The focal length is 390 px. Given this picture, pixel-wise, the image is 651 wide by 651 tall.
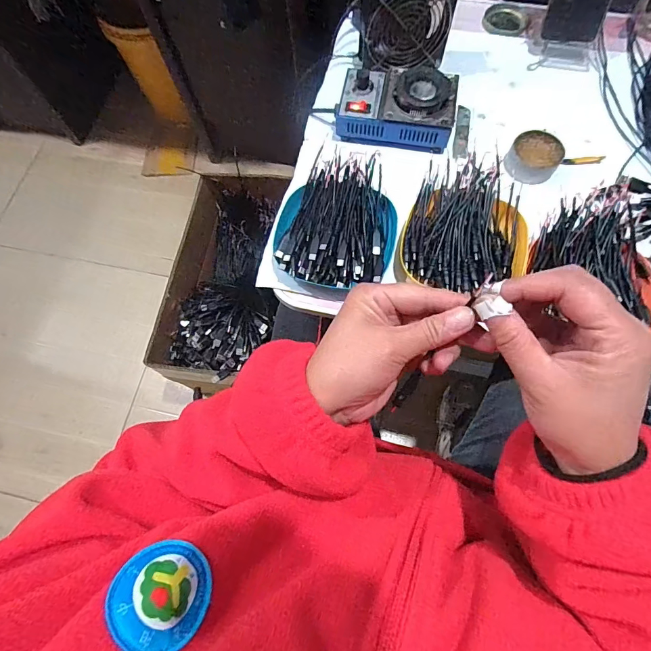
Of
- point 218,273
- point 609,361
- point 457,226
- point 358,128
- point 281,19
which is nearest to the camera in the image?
point 609,361

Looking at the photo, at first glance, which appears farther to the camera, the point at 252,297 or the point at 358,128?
the point at 252,297

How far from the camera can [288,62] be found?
83.6cm

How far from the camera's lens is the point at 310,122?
55.5cm

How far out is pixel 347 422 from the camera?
10.69 inches

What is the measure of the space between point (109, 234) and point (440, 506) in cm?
121.1

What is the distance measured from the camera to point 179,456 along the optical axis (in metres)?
0.285

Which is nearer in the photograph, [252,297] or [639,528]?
[639,528]

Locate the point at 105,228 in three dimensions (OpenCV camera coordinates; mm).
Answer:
(-657, -290, 1178)

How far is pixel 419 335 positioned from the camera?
25.1cm

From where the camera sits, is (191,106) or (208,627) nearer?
(208,627)

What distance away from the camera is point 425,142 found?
0.514 metres

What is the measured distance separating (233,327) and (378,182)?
410mm

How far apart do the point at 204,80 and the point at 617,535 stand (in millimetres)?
1095

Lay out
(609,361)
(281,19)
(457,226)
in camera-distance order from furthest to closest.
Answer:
1. (281,19)
2. (457,226)
3. (609,361)

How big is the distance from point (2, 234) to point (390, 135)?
1.141 metres

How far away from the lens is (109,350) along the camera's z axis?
1095 millimetres

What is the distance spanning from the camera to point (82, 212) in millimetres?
1146

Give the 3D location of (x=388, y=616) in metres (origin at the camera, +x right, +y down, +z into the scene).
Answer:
(0.035, 0.163, 0.221)

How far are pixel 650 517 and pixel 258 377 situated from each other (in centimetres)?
23.9

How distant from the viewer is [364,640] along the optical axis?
208 mm

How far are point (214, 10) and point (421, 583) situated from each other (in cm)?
92.9

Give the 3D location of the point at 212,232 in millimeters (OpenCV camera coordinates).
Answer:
(-266, -219, 931)
